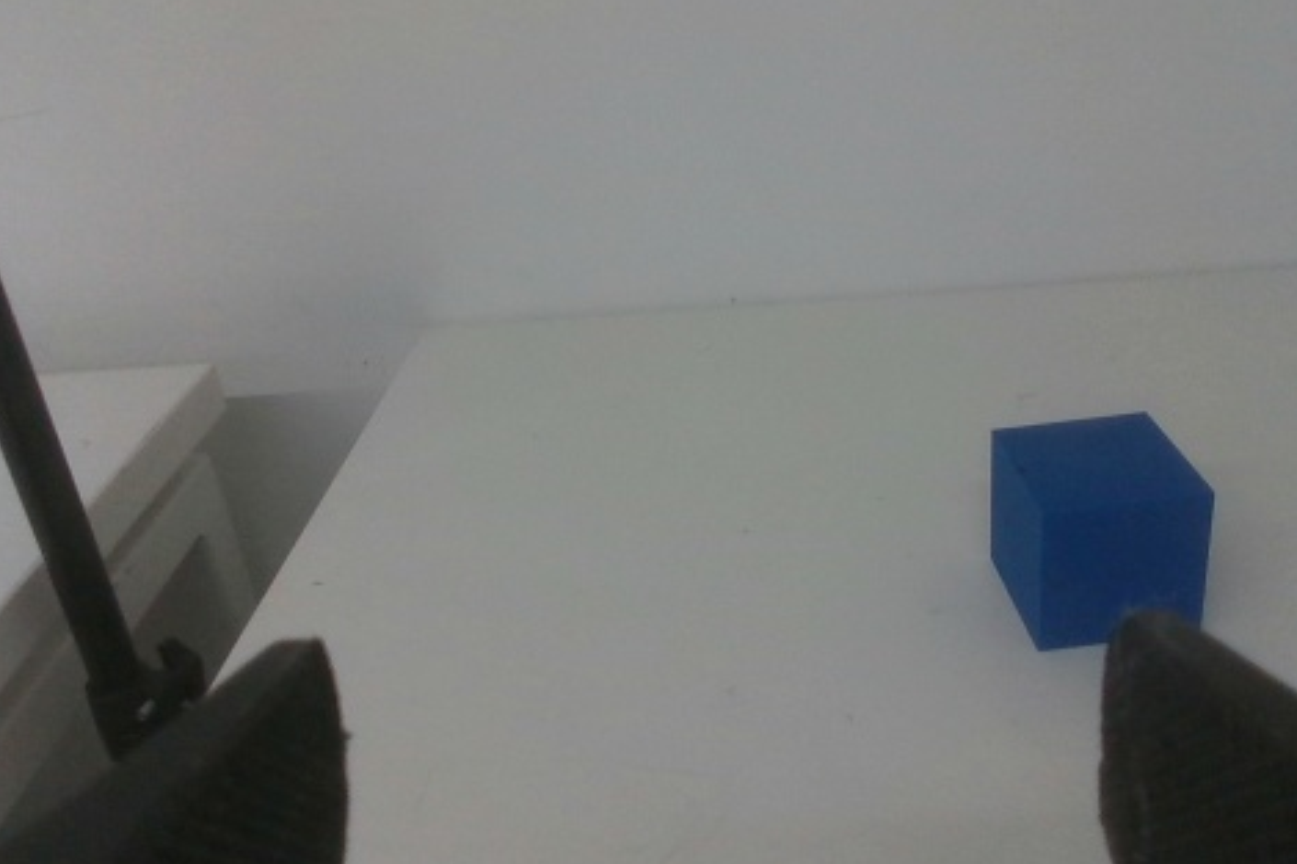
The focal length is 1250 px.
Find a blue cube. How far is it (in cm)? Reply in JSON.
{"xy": [1102, 528], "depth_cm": 36.4}
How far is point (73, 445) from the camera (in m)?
0.58
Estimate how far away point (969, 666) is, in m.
0.38
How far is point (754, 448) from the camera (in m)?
0.52
